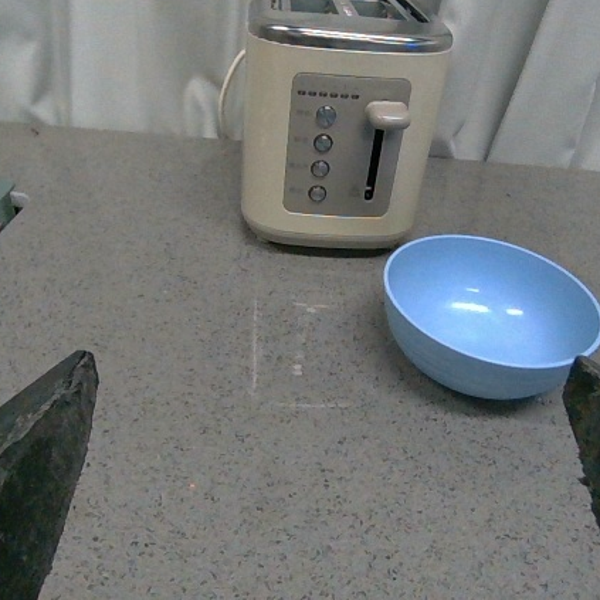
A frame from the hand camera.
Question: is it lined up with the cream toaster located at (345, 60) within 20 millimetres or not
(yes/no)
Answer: No

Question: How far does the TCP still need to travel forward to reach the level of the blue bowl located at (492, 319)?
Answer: 26.5 centimetres

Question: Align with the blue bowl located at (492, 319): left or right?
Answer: Right

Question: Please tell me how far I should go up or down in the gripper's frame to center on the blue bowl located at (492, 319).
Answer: 17.6 centimetres down

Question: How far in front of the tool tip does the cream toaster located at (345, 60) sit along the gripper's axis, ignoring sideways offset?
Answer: 34.1 centimetres

